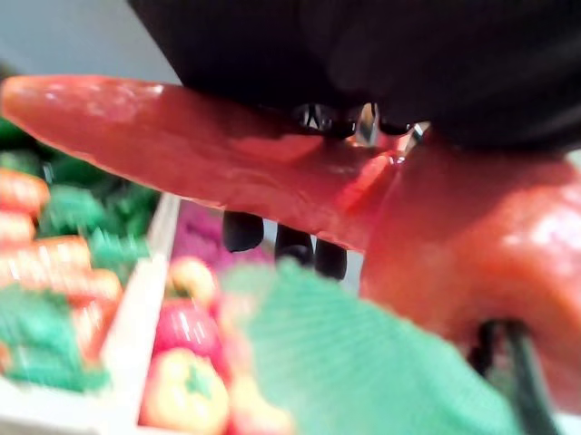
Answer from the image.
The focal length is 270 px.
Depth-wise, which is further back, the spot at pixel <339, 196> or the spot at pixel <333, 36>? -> the spot at pixel <339, 196>
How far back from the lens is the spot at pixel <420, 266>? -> roughly 6.3 cm
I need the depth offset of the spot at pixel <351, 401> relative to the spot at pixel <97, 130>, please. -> roughly -2.4 cm
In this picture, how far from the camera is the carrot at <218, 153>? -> roughly 8.5 cm
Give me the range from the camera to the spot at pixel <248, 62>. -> roughly 7.4 cm
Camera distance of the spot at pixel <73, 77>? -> roughly 8.2 cm
